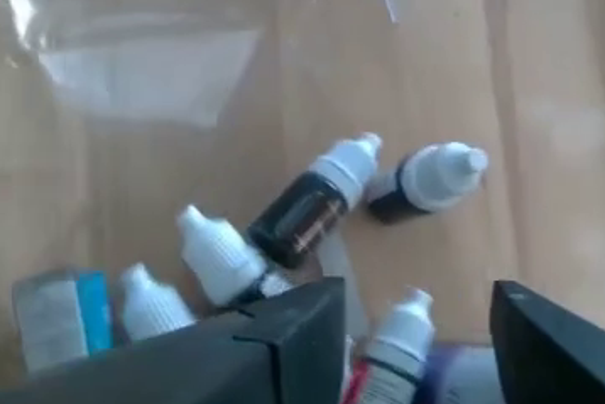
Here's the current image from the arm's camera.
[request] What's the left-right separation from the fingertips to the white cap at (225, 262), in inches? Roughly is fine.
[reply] 2 inches to the left
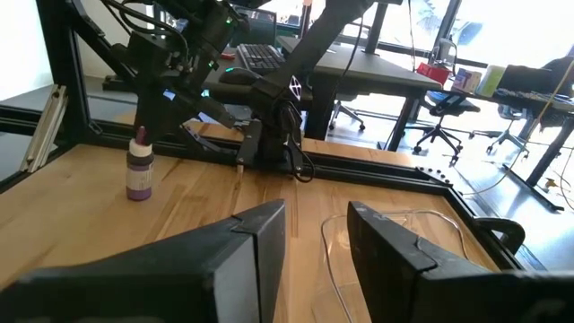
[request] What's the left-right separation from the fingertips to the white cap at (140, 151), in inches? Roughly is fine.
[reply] 9 inches to the left
